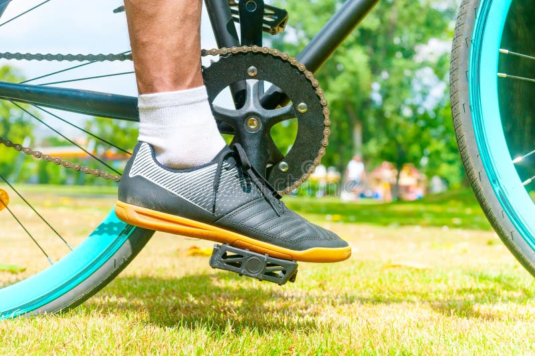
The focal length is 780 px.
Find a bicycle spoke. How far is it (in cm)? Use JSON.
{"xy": [65, 137], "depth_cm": 114.1}
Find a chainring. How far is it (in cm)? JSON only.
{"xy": [265, 118], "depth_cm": 97.3}
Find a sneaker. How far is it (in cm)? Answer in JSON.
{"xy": [221, 206], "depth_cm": 91.0}
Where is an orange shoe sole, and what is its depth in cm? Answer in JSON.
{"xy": [221, 235], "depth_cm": 90.9}
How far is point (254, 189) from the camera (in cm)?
92.4
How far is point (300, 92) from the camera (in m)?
0.964
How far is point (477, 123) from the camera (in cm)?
96.6
